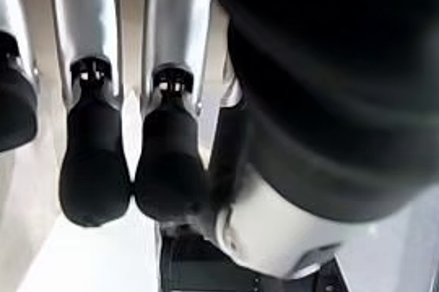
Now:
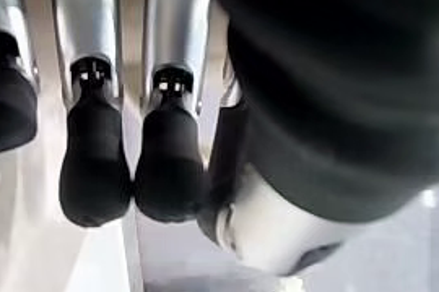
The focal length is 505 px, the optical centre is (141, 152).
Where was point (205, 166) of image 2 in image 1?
on the gripper
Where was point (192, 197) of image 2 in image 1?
on the gripper
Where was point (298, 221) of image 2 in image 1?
on the gripper
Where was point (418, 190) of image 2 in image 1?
on the gripper
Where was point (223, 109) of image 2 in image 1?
on the gripper
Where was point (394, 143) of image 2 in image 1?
on the gripper
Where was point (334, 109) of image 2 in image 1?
on the gripper
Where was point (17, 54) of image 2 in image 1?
on the gripper
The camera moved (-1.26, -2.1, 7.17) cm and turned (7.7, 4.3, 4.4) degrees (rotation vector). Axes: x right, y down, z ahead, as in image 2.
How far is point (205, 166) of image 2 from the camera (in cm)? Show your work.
In image 1: it moves with the camera, so can't triangulate
Depth by eye ≈ 12.0 cm
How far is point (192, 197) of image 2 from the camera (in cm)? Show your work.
In image 1: it moves with the camera, so can't triangulate
Depth by eye ≈ 11.4 cm
